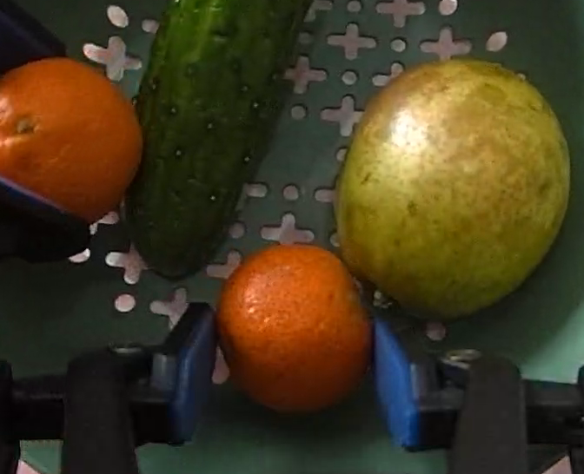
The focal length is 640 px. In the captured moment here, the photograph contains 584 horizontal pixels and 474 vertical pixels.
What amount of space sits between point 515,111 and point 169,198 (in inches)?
3.52

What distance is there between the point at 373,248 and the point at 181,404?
0.215 feet

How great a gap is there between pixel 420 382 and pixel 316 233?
3.94 inches

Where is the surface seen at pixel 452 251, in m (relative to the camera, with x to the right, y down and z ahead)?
(0.035, 0.003, 0.141)

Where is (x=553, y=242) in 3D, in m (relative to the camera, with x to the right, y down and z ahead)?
(0.069, 0.003, 0.162)

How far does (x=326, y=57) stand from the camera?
20.5 cm

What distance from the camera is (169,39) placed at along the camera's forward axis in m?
0.156

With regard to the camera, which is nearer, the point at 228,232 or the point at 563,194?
the point at 563,194

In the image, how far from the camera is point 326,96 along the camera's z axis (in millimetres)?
204

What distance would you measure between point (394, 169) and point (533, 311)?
0.054 m

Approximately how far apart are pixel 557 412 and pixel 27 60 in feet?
0.466

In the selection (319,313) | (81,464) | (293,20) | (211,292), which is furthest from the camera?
(211,292)

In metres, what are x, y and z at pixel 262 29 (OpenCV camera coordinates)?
(-0.007, -0.050, 0.153)

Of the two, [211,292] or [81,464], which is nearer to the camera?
[81,464]

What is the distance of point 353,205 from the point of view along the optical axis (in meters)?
0.153

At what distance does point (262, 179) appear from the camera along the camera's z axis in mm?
202

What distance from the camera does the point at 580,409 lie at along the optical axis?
0.089 metres

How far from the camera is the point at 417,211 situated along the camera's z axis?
0.460ft

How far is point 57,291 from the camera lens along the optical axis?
171 millimetres

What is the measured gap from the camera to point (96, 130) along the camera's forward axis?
0.476 ft

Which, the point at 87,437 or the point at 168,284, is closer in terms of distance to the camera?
the point at 87,437

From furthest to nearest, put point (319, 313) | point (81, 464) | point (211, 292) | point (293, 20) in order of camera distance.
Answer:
point (211, 292)
point (293, 20)
point (319, 313)
point (81, 464)

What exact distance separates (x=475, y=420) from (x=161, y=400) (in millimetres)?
47
